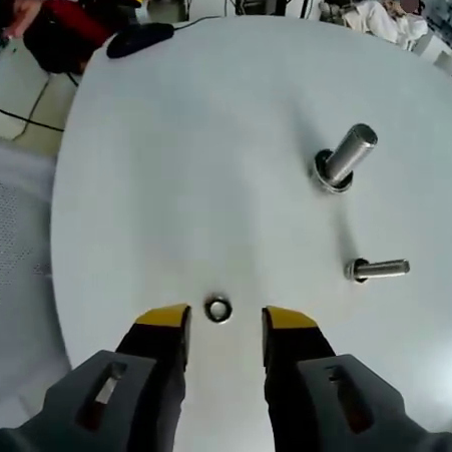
> depth from camera for the large bolt at pixel column 345, row 160
(in cm) Answer in a sentence.
The camera's distance to the large bolt at pixel column 345, row 160 comes out to 12.0 cm.
> depth from camera for the lone washer
(in cm) Answer in a sentence.
The camera's distance to the lone washer comes out to 14.0 cm.
> depth from camera for the small bolt at pixel column 377, row 268
(in cm) Answer in a sentence.
The camera's distance to the small bolt at pixel column 377, row 268 comes out to 10.7 cm.
> To grasp the lone washer, what opening width is needed, in cm? Answer in a sentence.
To fit around the lone washer, the fingers should spread 1.9 cm.
> Work out how far the lone washer at pixel column 218, row 309 is from the small bolt at pixel column 377, row 268. (in cm) Answer in a sentence.
The 3D distance between the lone washer and the small bolt at pixel column 377, row 268 comes to 11.3 cm.
